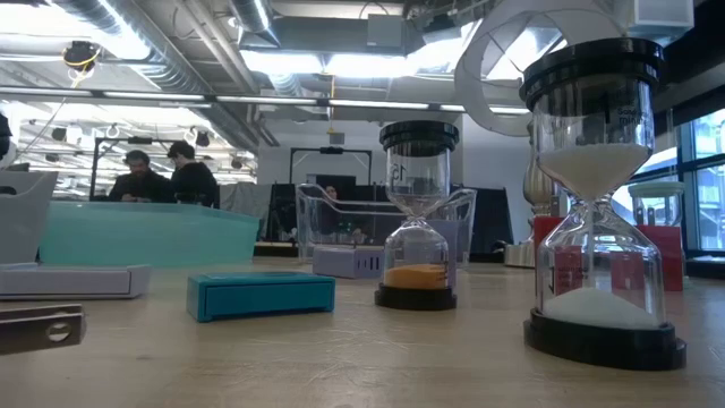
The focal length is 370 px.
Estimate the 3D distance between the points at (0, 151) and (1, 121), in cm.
3.2
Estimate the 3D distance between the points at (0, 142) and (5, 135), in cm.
1.1
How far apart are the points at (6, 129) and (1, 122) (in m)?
0.008
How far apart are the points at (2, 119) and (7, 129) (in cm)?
1.1
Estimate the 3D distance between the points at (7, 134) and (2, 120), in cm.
1.6
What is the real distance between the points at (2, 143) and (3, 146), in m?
0.004
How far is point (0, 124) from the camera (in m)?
0.402
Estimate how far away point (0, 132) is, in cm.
39.8
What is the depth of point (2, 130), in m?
0.401
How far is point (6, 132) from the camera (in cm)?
40.5
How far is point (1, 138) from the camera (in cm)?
40.6
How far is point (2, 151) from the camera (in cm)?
40.9
